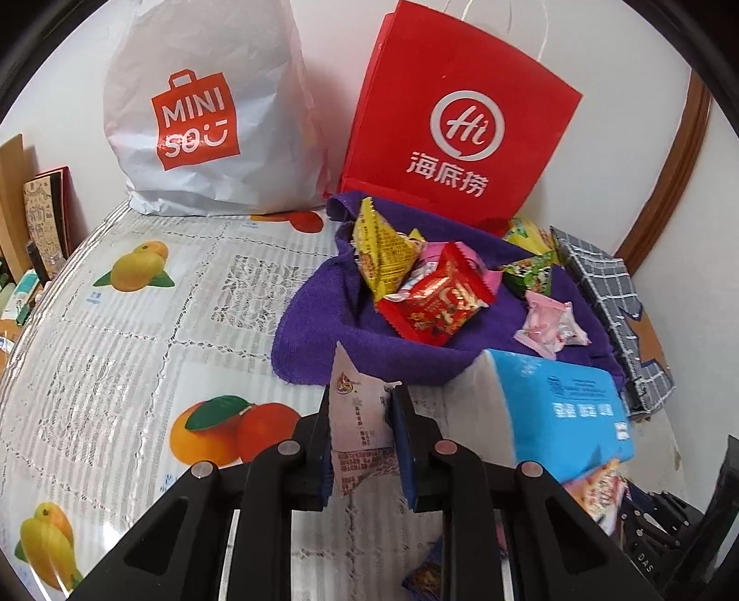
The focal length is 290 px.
<question>Guess how far the spot at (134,279) is from the lens.
[A] 18.1 centimeters [B] 31.9 centimeters [C] 56.3 centimeters</question>
<answer>A</answer>
<question>ok so the spot at (308,496) and the spot at (491,186), which one is further away from the camera in this shot
[A] the spot at (308,496) [B] the spot at (491,186)</question>
<answer>B</answer>
<question>Hey, which is nearer the camera, the spot at (176,449) or the spot at (323,139)?
[A] the spot at (323,139) [B] the spot at (176,449)</question>
<answer>B</answer>
